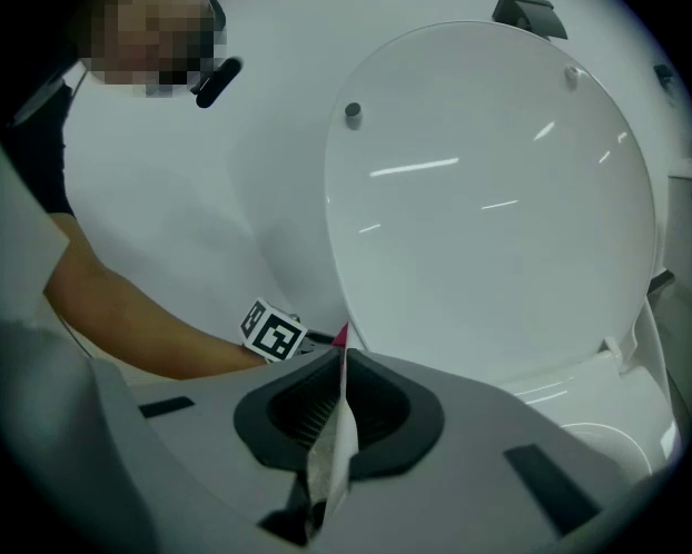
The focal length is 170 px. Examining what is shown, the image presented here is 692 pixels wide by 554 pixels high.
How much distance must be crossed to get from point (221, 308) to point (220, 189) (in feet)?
1.456

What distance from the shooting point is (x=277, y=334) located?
213 mm

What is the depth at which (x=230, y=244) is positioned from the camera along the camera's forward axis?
527 millimetres

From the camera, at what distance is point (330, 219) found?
151mm

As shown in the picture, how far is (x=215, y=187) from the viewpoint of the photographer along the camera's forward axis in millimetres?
484

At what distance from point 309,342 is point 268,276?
1.566 ft

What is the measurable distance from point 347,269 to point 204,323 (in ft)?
1.662

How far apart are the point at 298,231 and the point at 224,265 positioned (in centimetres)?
28.1

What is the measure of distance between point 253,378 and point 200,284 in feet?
1.739

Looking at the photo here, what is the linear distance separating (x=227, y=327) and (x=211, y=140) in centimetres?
73.7

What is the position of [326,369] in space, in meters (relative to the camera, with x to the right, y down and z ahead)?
(-0.011, 0.052, 0.086)

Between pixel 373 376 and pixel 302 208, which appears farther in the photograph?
pixel 302 208

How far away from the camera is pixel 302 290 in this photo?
2.150 feet

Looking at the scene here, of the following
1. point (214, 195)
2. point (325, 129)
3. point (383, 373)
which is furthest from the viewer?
point (214, 195)

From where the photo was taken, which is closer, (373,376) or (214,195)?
(373,376)

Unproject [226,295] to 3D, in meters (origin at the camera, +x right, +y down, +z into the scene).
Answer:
(-0.393, 0.062, 0.483)

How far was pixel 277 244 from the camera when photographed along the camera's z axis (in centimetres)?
59.8

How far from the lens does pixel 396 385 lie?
6.4 centimetres

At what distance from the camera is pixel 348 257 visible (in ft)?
0.504

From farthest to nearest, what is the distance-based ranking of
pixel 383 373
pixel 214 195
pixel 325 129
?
1. pixel 214 195
2. pixel 325 129
3. pixel 383 373

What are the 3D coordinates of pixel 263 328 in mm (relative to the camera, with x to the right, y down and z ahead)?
(-110, 69, 205)

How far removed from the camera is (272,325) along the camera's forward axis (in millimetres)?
211

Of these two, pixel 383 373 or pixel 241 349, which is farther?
pixel 241 349
